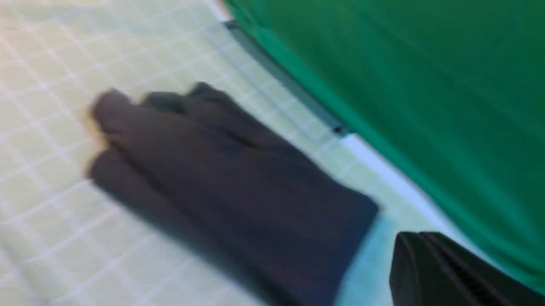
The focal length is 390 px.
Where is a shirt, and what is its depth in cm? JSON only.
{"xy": [239, 182], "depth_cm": 45.8}
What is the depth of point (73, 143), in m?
0.49
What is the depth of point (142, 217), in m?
0.44
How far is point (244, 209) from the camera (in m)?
0.43
